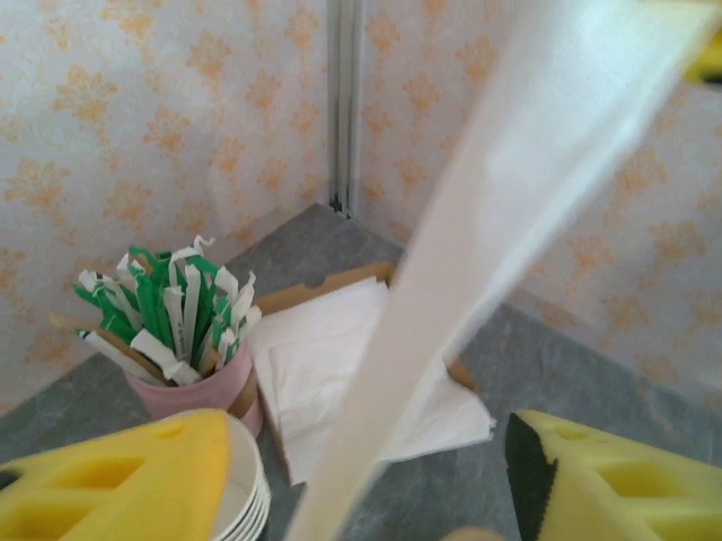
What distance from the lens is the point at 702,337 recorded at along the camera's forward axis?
52.9 centimetres

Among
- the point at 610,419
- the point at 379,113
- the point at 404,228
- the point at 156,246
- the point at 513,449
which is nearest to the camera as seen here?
the point at 513,449

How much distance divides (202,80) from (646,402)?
25.44 inches

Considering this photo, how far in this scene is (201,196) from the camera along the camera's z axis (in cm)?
58.4

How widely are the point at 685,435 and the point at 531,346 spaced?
7.37 inches

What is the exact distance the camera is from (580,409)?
0.518 meters

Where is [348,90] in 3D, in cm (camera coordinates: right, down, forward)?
(-1.1, -26.9, 65.8)

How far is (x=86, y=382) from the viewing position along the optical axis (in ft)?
1.706

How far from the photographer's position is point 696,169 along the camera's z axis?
1.446 ft

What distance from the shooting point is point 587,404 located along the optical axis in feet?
1.718

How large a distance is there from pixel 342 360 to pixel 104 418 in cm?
27.3

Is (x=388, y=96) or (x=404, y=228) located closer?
(x=388, y=96)

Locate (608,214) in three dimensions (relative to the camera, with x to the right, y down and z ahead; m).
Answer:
(0.301, -0.068, 0.524)

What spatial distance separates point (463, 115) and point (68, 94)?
444 millimetres

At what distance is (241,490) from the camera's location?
0.915ft

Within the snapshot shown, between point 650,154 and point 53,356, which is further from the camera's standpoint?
point 53,356

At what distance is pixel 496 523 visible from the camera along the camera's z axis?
1.409ft

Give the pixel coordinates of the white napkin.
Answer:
(474, 259)
